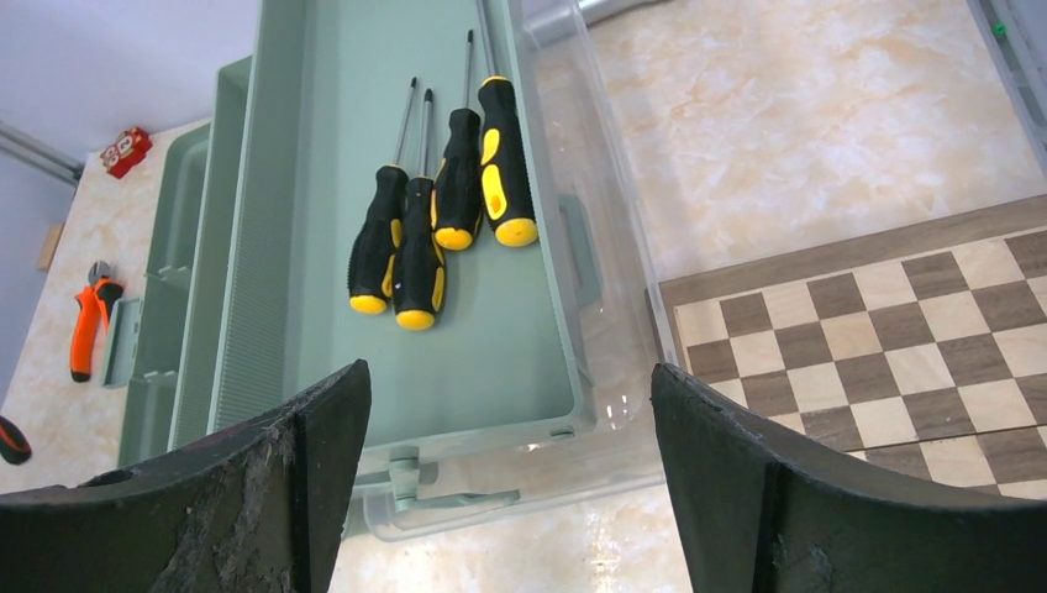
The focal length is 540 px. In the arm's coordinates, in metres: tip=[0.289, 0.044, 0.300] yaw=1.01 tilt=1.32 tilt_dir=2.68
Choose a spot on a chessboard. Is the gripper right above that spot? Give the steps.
Chessboard: at (866, 321)
Where the gripper would land: (561, 414)
Gap right in the picture ≈ 0.162 m
Gap up in the picture ≈ 0.094 m
Picture right, in the arm's axes = (cos(yaw), sin(yaw)) = (cos(1.01), sin(1.01)) = (0.532, 0.847)
Picture up, in the arm's axes = (-sin(yaw), cos(yaw)) = (-0.847, 0.532)
Move = gap right × picture right + gap up × picture up = 0.162 × (0.532, 0.847) + 0.094 × (-0.847, 0.532) = (0.007, 0.187) m
Target = tip + move = (0.289, 0.044) + (0.007, 0.187) = (0.296, 0.231) m
Distance to move = √(0.007² + 0.187²) = 0.187 m
Lined up (within 0.02 m)? 0.187 ≥ 0.02, so no
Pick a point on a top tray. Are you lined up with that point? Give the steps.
Top tray: at (494, 332)
Where the gripper would land: (561, 414)
Gap right in the picture ≈ -0.038 m
Gap up in the picture ≈ 0.046 m
Picture right, in the arm's axes = (cos(yaw), sin(yaw)) = (cos(1.01), sin(1.01)) = (0.532, 0.847)
Picture up, in the arm's axes = (-sin(yaw), cos(yaw)) = (-0.847, 0.532)
Move = gap right × picture right + gap up × picture up = -0.038 × (0.532, 0.847) + 0.046 × (-0.847, 0.532) = (-0.059, -0.008) m
Target = tip + move = (0.289, 0.044) + (-0.059, -0.008) = (0.230, 0.036) m
Distance to move = √((-0.059)² + (-0.008)²) = 0.060 m
Lined up (within 0.02 m)? 0.060 ≥ 0.02, so no
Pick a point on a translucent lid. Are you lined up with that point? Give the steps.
Translucent lid: at (611, 285)
Where the gripper would land: (561, 414)
Gap right in the picture ≈ -0.013 m (measured parallel to the ground, though from here the point appears right of the landing spot)
Gap up in the picture ≈ 0.158 m
Picture right, in the arm's axes = (cos(yaw), sin(yaw)) = (cos(1.01), sin(1.01)) = (0.532, 0.847)
Picture up, in the arm's axes = (-sin(yaw), cos(yaw)) = (-0.847, 0.532)
Move = gap right × picture right + gap up × picture up = -0.013 × (0.532, 0.847) + 0.158 × (-0.847, 0.532) = (-0.141, 0.073) m
Target = tip + move = (0.289, 0.044) + (-0.141, 0.073) = (0.148, 0.117) m
Distance to move = √((-0.141)² + 0.073²) = 0.159 m
Lined up (within 0.02 m)? 0.159 ≥ 0.02, so no
